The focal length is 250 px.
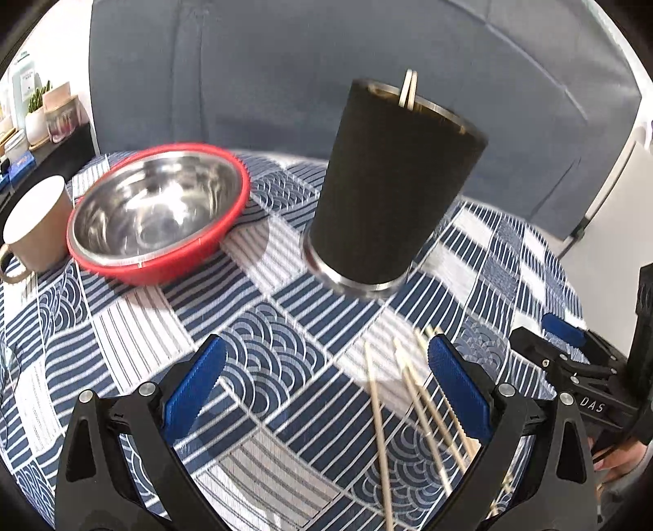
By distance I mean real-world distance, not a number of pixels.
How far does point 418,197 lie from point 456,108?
0.263 metres

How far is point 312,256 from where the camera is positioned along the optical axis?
9.16 inches

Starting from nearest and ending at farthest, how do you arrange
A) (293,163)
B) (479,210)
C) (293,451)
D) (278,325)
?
(293,451) → (278,325) → (293,163) → (479,210)

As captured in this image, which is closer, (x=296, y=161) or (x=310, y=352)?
(x=310, y=352)

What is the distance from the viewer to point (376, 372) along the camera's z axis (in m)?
0.185

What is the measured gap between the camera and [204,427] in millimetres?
129

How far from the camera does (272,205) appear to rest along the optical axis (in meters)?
0.279

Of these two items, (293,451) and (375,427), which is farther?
(375,427)

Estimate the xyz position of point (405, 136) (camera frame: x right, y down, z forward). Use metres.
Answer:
(0.045, -0.073, 0.124)

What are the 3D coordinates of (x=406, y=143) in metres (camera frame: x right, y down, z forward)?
(0.046, -0.070, 0.127)

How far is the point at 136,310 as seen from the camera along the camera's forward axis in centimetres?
16.4

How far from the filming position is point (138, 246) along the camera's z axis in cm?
18.8

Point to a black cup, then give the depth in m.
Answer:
(391, 184), 0.148 m

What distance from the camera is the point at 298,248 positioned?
24.7 centimetres

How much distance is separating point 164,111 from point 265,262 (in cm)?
29.4

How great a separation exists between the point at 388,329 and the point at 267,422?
0.128 m

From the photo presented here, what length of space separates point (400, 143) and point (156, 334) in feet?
0.713

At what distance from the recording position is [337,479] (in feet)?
0.413
